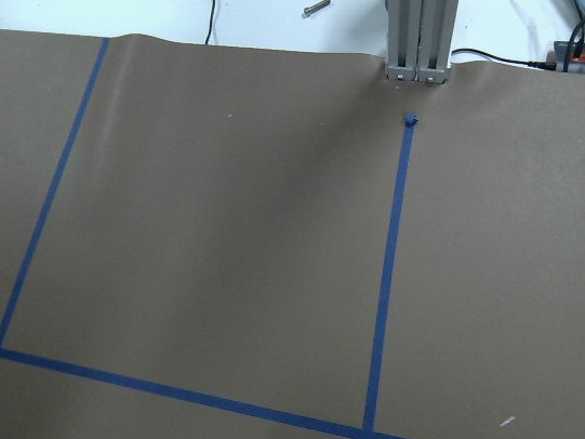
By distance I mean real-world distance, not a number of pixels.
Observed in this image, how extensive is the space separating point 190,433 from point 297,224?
9.02 inches

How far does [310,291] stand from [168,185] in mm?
206

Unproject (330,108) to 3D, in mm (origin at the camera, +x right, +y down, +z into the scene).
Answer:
(43, -125, 566)

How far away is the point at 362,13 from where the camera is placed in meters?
0.729

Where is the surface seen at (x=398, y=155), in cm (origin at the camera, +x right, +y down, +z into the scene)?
(11.4, -6.9, 53.3)

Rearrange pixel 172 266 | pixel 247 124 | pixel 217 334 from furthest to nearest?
1. pixel 247 124
2. pixel 172 266
3. pixel 217 334

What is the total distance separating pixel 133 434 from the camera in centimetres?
48.9

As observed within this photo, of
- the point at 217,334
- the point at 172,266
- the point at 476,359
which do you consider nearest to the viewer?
the point at 476,359

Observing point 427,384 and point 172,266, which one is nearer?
point 427,384

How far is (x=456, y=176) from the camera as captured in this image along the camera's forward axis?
513 millimetres

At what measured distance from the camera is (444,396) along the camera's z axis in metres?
0.448

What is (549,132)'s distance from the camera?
1.674 ft

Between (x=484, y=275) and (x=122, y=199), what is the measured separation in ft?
1.309

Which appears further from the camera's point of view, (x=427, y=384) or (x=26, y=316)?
(x=26, y=316)

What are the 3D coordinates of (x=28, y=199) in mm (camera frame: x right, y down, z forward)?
(-309, -23, 600)

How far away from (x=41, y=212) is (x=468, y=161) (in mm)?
483

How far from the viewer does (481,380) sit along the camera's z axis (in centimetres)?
44.6

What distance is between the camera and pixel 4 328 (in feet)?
1.807

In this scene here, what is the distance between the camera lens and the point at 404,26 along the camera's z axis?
0.477 metres

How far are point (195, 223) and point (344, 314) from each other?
191mm

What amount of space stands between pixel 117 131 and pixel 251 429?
375 millimetres

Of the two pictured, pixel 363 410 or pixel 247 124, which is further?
pixel 247 124

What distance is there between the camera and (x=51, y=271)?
0.563 meters
